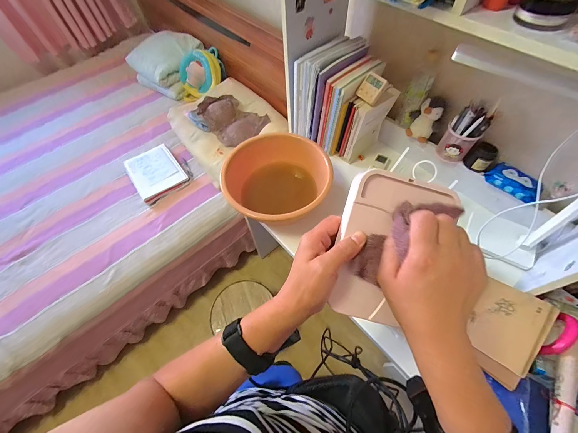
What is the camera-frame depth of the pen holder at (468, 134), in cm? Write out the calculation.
Edge pixels: (499, 100), (447, 161)
Physical span across the line of sight ≈ 22.1 cm
Span in the image = √((499 - 447)² + (161 - 100)²) = 80 px
Focal length ≈ 260 px
Distance from the camera = focal length × physical span / span in the image = 260 × 22.1 / 80 = 71.8 cm
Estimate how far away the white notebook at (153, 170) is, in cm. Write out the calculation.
Edge pixels: (133, 185), (177, 159)
Physical span across the line of sight ≈ 24.2 cm
Span in the image = √((177 - 133)² + (185 - 159)²) = 51 px
Distance from the camera = focal length × physical span / span in the image = 260 × 24.2 / 51 = 123.4 cm
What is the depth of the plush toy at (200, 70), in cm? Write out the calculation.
Edge pixels: (197, 49), (196, 99)
Physical span across the line of sight ≈ 28.9 cm
Span in the image = √((197 - 196)² + (99 - 49)²) = 50 px
Distance from the camera = focal length × physical span / span in the image = 260 × 28.9 / 50 = 150.3 cm
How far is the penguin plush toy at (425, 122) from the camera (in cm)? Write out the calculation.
Edge pixels: (440, 96), (414, 139)
Physical span across the line of sight ≈ 14.7 cm
Span in the image = √((440 - 414)² + (139 - 96)²) = 50 px
Distance from the camera = focal length × physical span / span in the image = 260 × 14.7 / 50 = 76.4 cm
